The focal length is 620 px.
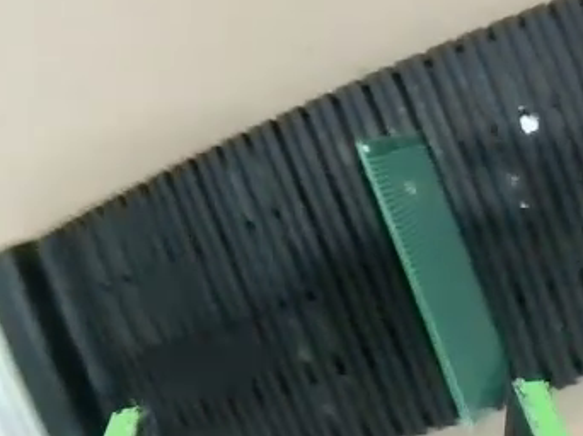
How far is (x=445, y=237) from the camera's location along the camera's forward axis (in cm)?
25.9

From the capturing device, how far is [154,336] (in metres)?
0.326

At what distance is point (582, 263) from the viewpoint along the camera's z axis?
0.862ft

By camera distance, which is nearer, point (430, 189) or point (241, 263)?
point (430, 189)

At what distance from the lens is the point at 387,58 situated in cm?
29.9

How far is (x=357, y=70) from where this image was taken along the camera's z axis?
304 millimetres

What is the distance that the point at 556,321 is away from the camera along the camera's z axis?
26.9cm

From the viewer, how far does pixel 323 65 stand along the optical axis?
0.309 m

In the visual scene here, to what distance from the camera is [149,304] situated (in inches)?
12.79

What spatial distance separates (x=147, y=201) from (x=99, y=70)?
3.54 inches

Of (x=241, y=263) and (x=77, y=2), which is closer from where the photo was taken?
(x=241, y=263)

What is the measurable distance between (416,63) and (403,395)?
16.1 centimetres

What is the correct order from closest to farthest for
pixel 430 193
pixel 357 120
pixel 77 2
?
pixel 430 193
pixel 357 120
pixel 77 2

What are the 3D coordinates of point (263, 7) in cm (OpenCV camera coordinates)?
(-1.7, -11.1, 31.5)

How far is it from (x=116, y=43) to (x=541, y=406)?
30.6 cm

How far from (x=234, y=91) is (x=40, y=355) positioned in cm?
18.1

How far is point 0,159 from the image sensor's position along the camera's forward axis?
0.371 metres

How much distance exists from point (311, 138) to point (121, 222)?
0.112 meters

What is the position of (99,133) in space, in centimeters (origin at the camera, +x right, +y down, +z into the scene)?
(-11.2, -4.9, 34.8)

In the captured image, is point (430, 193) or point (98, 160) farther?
point (98, 160)

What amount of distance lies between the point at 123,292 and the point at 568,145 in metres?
0.240

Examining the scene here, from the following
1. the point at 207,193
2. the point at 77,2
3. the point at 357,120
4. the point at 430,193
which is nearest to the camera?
the point at 430,193

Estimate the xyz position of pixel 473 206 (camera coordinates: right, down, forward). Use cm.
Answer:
(8.3, -0.5, 27.4)
